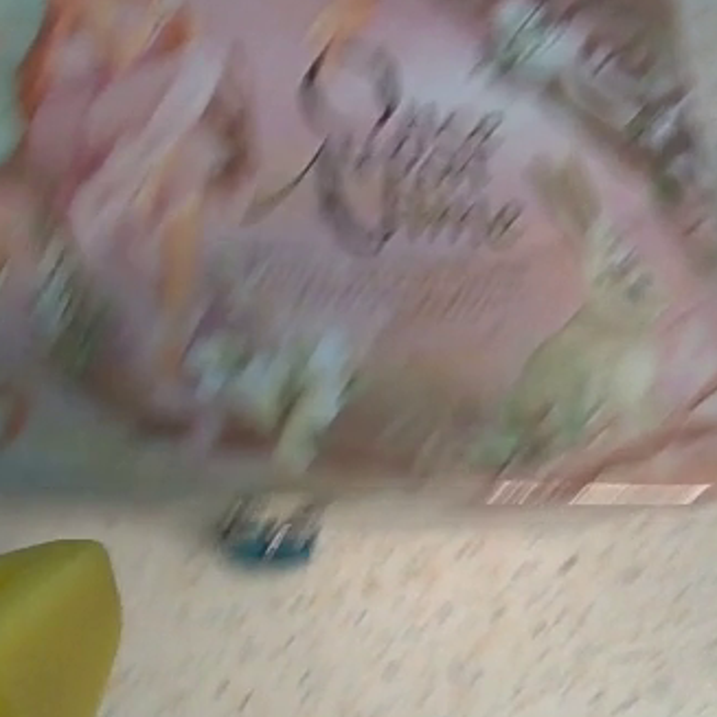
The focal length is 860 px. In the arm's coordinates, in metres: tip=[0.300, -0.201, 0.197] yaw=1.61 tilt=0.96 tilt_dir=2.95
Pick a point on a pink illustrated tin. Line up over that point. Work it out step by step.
Pink illustrated tin: pixel (169, 178)
Going straight down, the gripper lands at: (265, 647)
Error right in the picture ≈ -0.044 m
Error up in the picture ≈ 0.102 m
Picture right, in the arm's axes = (cos(yaw), sin(yaw)) = (cos(1.61), sin(1.61)) = (-0.039, 0.999)
Picture up, in the arm's axes = (-sin(yaw), cos(yaw)) = (-0.999, -0.039)
Move = error right × picture right + error up × picture up = -0.044 × (-0.039, 0.999) + 0.102 × (-0.999, -0.039) = (-0.100, -0.048) m
New position = tip + move = (0.300, -0.201) + (-0.100, -0.048) = (0.200, -0.249) m
Distance to move = √((-0.100)² + (-0.048)²) = 0.111 m
Lined up before moving (within 0.02 m)? 0.111 ≥ 0.02, so no
